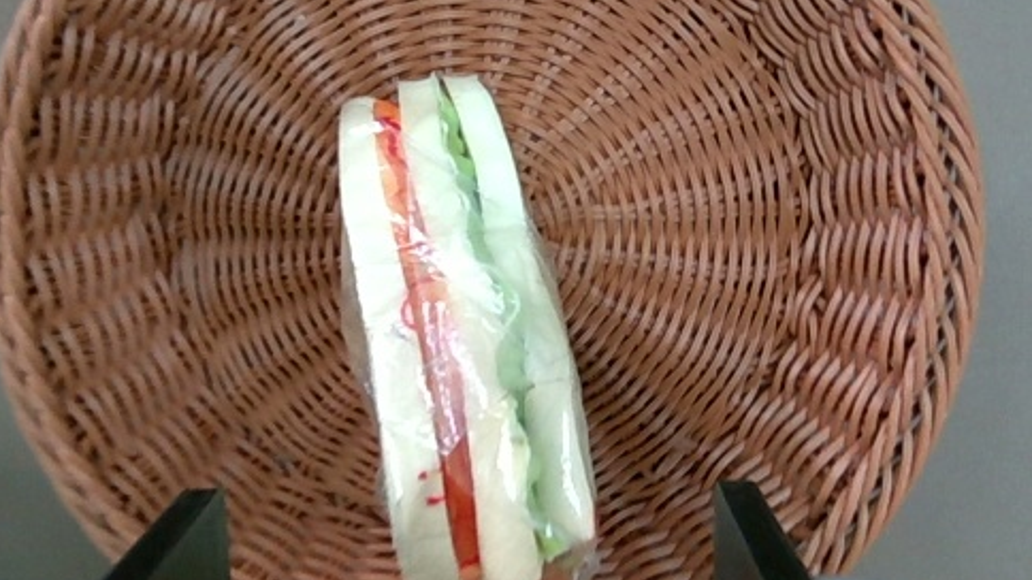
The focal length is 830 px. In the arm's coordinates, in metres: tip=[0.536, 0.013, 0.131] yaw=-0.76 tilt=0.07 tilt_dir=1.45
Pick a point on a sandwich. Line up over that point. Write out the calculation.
Sandwich: pixel (489, 491)
Spot straight below the gripper: (478, 410)
Gap right in the image: about 0.003 m
Gap up in the image: about -0.015 m
Image right, in the arm's axes = (cos(yaw), sin(yaw)) = (cos(-0.76), sin(-0.76)) = (0.725, -0.689)
Image up, in the arm's axes = (-sin(yaw), cos(yaw)) = (0.689, 0.725)
Move = gap right * image right + gap up * image up = 0.003 * (0.725, -0.689) + (-0.015) * (0.689, 0.725) = (-0.008, -0.013) m
Target = tip + move = (0.536, 0.013) + (-0.008, -0.013) = (0.528, 0.000) m
Distance to move = sqrt((-0.008)^2 + (-0.013)^2) = 0.015 m
Already lined up (within 0.02 m)? 0.015 < 0.02, so yes
